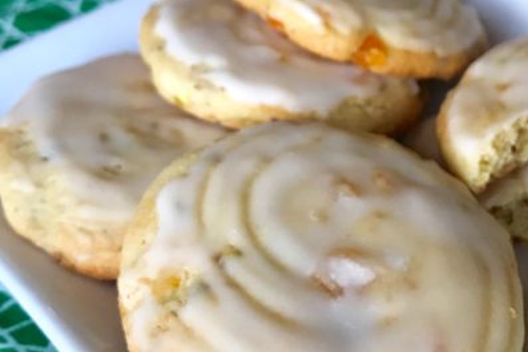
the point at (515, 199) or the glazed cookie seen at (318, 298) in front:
The glazed cookie seen at (318, 298)
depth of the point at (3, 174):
26 centimeters
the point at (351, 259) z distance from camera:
22 centimeters
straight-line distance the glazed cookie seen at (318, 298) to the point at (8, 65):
10 centimeters
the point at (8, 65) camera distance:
29 centimeters
